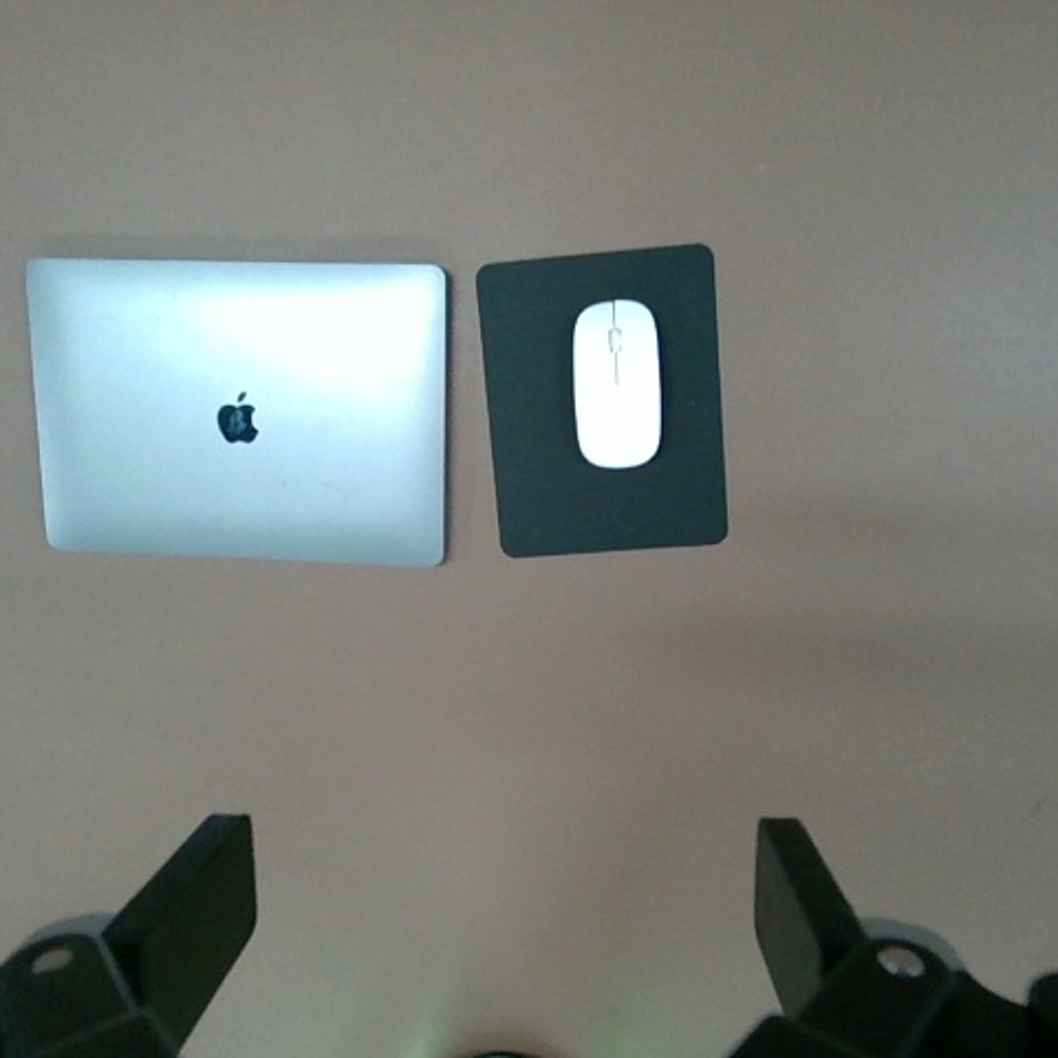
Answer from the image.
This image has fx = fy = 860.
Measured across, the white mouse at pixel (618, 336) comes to 5.8 centimeters.
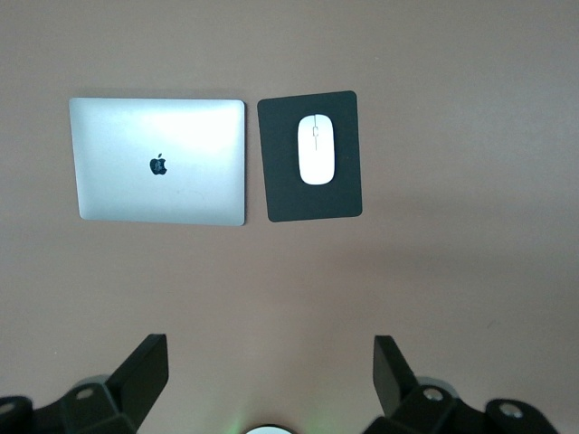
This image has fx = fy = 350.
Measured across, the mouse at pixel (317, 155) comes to 5.9 centimeters.
